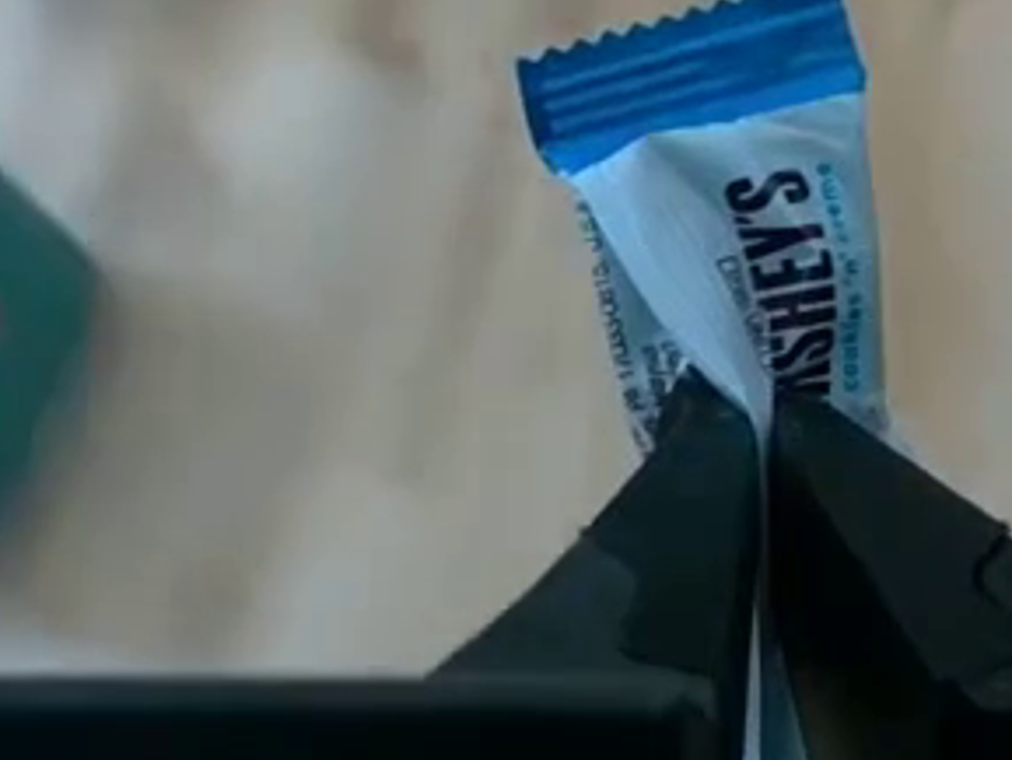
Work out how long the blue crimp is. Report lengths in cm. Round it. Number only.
3
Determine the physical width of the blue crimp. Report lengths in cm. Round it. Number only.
1
